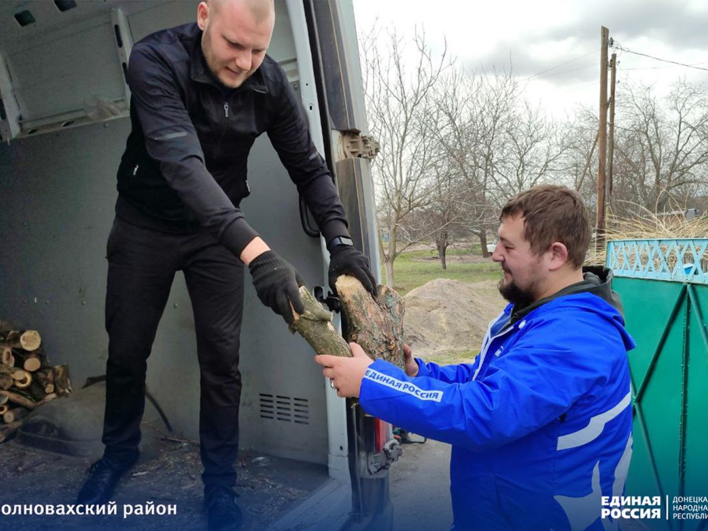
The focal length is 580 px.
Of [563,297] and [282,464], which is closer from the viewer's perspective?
[563,297]

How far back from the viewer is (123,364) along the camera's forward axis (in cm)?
230

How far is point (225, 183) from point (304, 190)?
0.31m

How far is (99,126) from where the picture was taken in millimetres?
3093

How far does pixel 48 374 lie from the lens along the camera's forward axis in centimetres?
336

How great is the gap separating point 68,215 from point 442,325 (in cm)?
749

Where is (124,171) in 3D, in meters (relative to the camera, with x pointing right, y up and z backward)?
(-0.90, 0.37, -2.26)

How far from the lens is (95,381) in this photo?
327cm

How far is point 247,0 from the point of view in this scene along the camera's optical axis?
1832 millimetres

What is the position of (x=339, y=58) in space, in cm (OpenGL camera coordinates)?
(-6, 82, -229)

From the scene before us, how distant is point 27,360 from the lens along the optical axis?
133 inches

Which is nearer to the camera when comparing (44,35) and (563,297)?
(563,297)

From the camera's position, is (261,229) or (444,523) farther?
(444,523)

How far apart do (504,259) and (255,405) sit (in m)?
1.55

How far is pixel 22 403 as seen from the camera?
10.4 feet

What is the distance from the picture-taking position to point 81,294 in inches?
129

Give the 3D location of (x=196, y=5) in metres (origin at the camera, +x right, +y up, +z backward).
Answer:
(-0.70, 1.16, -2.56)

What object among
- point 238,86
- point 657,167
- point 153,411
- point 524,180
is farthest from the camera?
point 657,167

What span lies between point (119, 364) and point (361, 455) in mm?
1029

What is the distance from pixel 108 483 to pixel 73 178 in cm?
177

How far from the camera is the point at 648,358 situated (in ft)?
12.1

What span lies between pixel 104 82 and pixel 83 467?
189cm

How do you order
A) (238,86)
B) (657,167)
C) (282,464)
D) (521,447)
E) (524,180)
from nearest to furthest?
1. (521,447)
2. (238,86)
3. (282,464)
4. (524,180)
5. (657,167)
